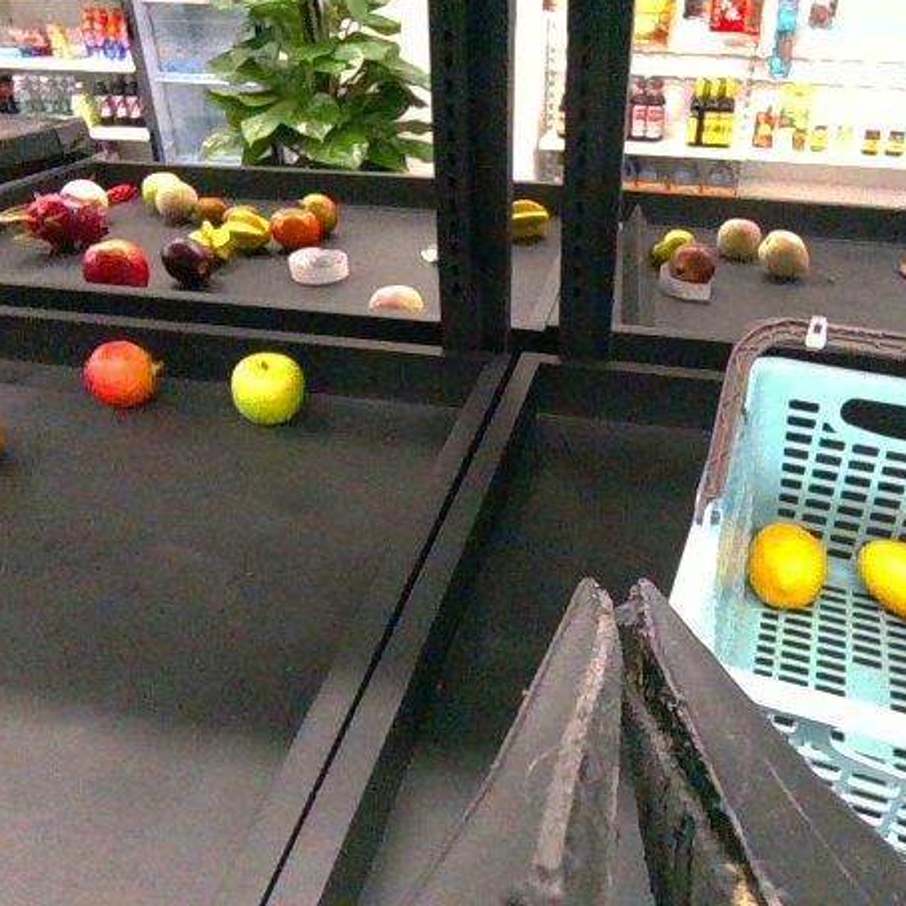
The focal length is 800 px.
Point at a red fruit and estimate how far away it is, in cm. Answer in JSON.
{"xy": [122, 372], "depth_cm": 94.4}
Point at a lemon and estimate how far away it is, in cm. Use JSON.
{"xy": [787, 555], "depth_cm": 65.9}
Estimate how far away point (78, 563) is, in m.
0.727
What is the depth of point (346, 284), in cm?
133.7
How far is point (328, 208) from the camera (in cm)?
153.3
